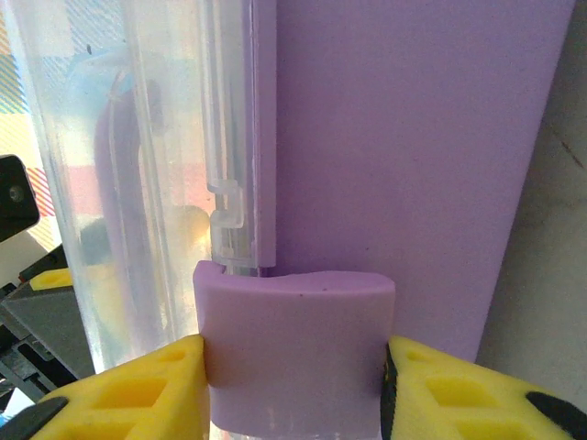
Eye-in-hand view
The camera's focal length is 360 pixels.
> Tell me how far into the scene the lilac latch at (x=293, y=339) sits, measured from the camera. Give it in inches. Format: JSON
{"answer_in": 3}
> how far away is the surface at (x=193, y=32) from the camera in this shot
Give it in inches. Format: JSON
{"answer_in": 3}
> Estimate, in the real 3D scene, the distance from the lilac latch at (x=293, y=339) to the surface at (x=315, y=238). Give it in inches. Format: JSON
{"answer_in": 1}
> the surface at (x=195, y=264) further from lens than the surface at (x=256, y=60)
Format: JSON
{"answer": true}
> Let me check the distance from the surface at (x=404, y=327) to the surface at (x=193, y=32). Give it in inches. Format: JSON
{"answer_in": 4}
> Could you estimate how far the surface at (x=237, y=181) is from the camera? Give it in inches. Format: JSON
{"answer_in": 4}
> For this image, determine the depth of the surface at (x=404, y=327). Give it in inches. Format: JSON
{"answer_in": 4}
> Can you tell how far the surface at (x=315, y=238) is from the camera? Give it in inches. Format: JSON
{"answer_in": 4}
